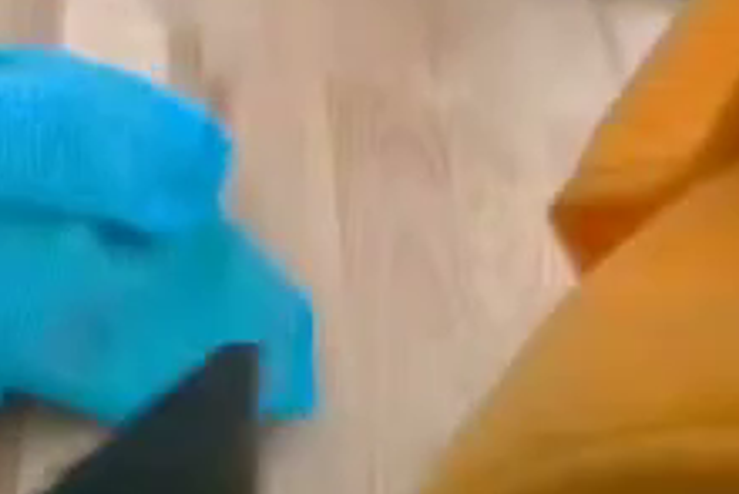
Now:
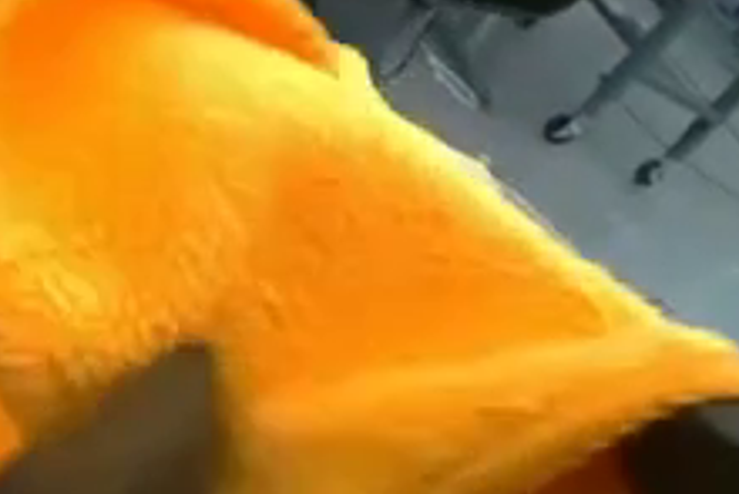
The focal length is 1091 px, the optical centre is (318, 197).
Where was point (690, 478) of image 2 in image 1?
on the gripper
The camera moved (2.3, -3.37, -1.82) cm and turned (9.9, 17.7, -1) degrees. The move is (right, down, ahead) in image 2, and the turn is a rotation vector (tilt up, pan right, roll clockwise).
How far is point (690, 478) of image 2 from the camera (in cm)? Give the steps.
Same point in image 1: it moves with the camera, so can't triangulate
Estimated depth ≈ 8.7 cm
